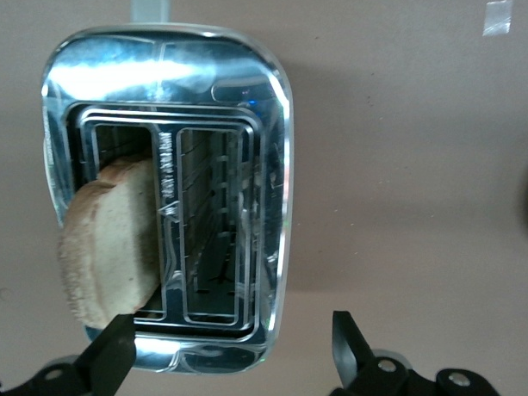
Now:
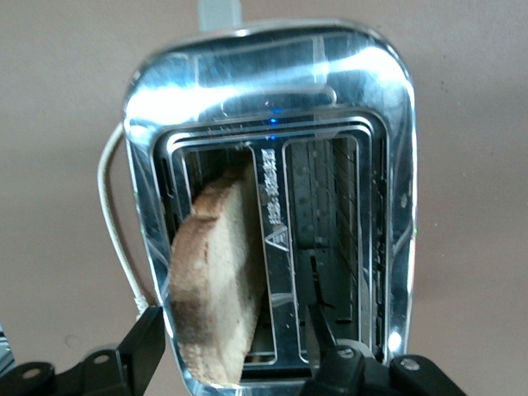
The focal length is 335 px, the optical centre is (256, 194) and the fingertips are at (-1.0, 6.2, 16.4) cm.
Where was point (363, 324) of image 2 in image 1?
[240, 296]
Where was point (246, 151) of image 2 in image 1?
[148, 131]
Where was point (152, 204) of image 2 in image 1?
[63, 167]
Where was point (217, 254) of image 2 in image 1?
[110, 216]
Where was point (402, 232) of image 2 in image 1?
[273, 218]
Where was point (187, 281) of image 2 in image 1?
[73, 234]
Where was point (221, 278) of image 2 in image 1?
[111, 237]
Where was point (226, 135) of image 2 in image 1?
[130, 116]
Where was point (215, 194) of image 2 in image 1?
[122, 166]
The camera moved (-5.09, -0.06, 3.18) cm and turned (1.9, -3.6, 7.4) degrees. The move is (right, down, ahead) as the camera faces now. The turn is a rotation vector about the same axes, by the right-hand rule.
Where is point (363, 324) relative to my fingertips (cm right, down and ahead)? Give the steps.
Same point in image 1: (240, 296)
Lens distortion: small
Corrected for the turn = (240, 296) rotated by (-1.9, 3.6, -7.4) degrees = (275, 308)
Disparity in x = 275 - 363 = -88 px
Pixels from centre = 275 - 256 = 19 px
Depth = (focal length · move right - pixels from centre · move ahead) / disparity = (335 · (-5.09) - 19 · 3.18) / (-88) = (-1705.15 - 60.42) / (-88) = -1765.57 / (-88) = 20.1 cm
Right of the camera = (x - centre x) · depth / focal length = (363 - 256) · 20.1 / 335 = 6.4 cm
Down from the camera = (y - centre y) · depth / focal length = (324 - 194) · 20.1 / 335 = 7.8 cm
From the fingertips = (right, down, depth) - fingertips = (6.4, 7.8, 20.1) - (-1.0, 6.2, 16.4) = (7.4, 1.6, 3.7) cm
Between the fingers? no
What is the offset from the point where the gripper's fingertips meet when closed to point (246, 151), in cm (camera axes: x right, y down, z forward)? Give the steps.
Same point in image 1: (148, 131)
Lens distortion: small
Corrected for the turn = (148, 131) rotated by (-1.9, 3.6, -7.4) degrees = (165, 156)
Disparity in x = 165 - 246 = -81 px
Pixels from centre = 165 - 256 = -91 px
Depth = (focal length · move right - pixels from centre · move ahead) / disparity = (335 · (-5.09) - (-91) · 3.18) / (-81) = (-1705.15 - (-289.38)) / (-81) = -1415.77 / (-81) = 17.5 cm
Right of the camera = (x - centre x) · depth / focal length = (246 - 256) · 17.5 / 335 = -0.5 cm
Down from the camera = (y - centre y) · depth / focal length = (151 - 194) · 17.5 / 335 = -2.2 cm
From the fingertips = (right, down, depth) - fingertips = (-0.5, -2.2, 17.5) - (-1.0, 6.2, 16.4) = (0.5, -8.4, 1.1) cm
Between the fingers? no
